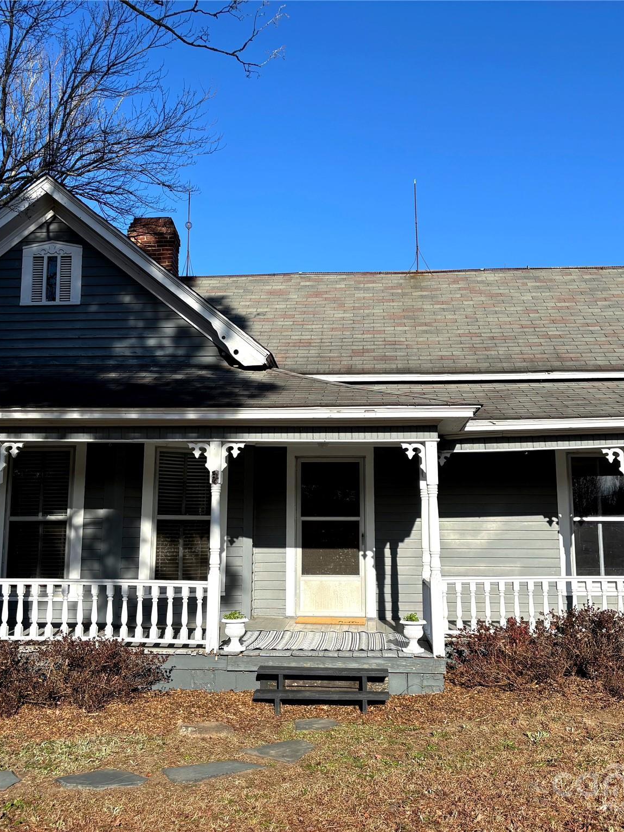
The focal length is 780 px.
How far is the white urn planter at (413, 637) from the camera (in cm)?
843.0
